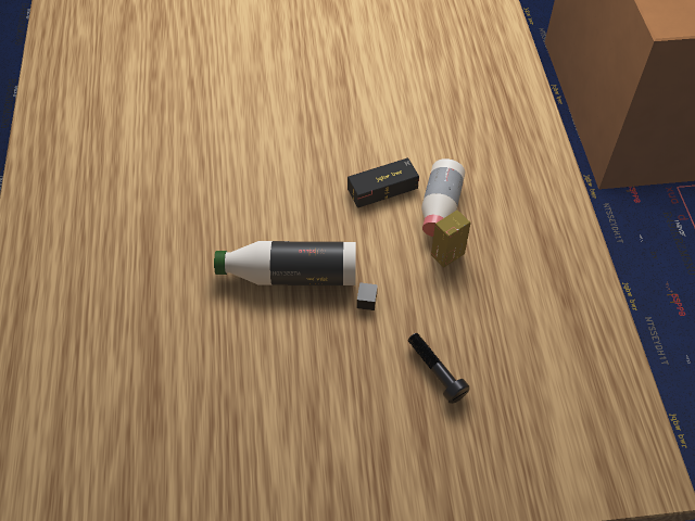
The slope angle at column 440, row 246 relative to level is 90 degrees.
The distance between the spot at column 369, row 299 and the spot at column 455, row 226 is 14 centimetres.
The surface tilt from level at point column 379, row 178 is 0 degrees.
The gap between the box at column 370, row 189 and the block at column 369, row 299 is 13 centimetres.
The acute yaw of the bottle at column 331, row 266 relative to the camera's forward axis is 89 degrees.
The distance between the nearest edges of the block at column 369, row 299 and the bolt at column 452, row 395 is 6 centimetres.
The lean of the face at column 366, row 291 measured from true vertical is 90 degrees.
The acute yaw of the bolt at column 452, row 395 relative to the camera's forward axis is 33 degrees.
